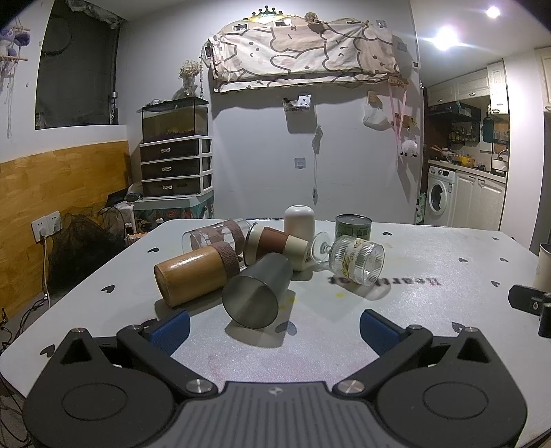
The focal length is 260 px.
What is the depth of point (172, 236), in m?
0.64
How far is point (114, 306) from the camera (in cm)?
35.1
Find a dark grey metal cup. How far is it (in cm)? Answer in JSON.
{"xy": [253, 294], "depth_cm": 30.5}
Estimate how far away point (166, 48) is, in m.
1.01
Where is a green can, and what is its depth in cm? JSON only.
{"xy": [356, 226], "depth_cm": 45.6}
